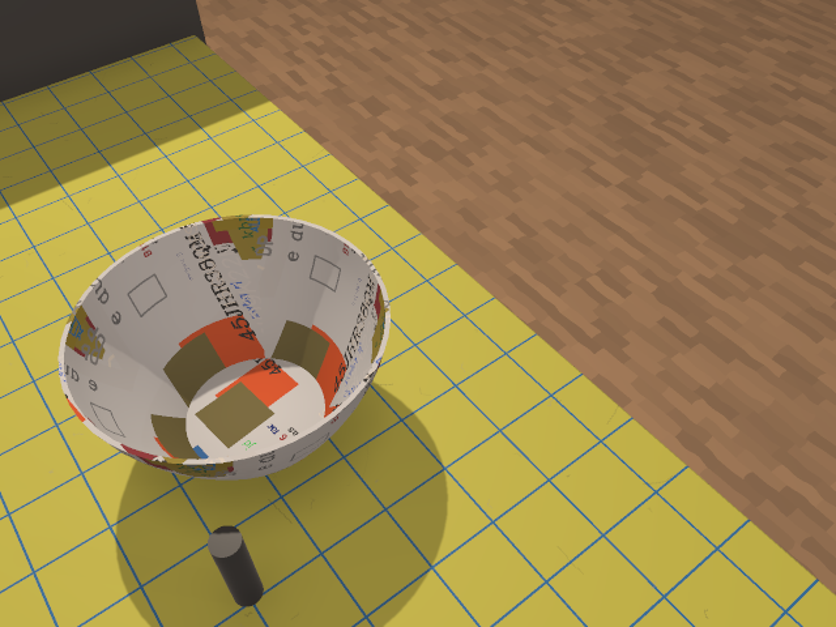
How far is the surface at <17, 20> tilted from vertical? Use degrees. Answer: 0
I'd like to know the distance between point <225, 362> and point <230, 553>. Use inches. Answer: 7.4
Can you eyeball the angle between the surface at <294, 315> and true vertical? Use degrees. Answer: 30
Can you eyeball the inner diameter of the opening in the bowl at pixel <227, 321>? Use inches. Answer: 7.4
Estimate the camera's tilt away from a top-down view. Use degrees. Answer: 42
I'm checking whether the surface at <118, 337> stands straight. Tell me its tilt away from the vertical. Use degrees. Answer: 25
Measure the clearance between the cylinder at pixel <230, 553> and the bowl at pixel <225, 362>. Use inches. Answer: 1.1
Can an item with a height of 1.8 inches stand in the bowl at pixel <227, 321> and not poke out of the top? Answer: yes
